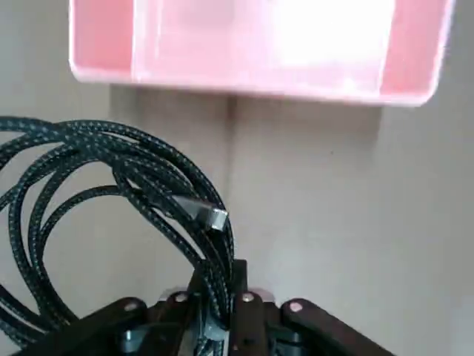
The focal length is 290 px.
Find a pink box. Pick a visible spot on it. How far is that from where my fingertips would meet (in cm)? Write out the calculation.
Where the fingertips would meet: at (223, 275), depth ≈ 15.6 cm
Pink box: at (361, 51), depth ≈ 32.6 cm
Forward = object depth - fingertip depth = 32.6 - 15.6 = 17.0 cm
Right of the fingertips ≈ 14.8 cm
Down from the fingertips ≈ -20.0 cm
Distance = sqrt(forward^2 + right^2 + down^2) = sqrt(17.0^2 + 14.8^2 + (-20.0)^2) = 30.1 cm
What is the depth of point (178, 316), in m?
0.097
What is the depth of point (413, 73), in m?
0.261
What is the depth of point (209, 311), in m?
0.137
